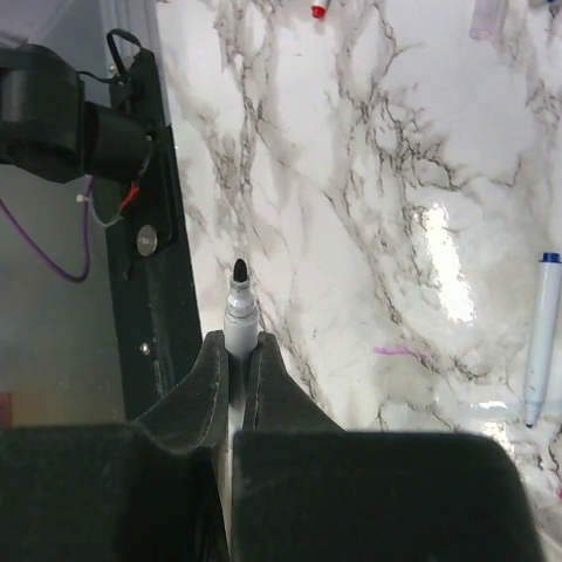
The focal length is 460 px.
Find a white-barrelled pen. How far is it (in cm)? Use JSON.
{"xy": [549, 266], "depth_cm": 21.5}
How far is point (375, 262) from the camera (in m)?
0.284
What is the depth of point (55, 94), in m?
0.334
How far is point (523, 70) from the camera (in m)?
0.233
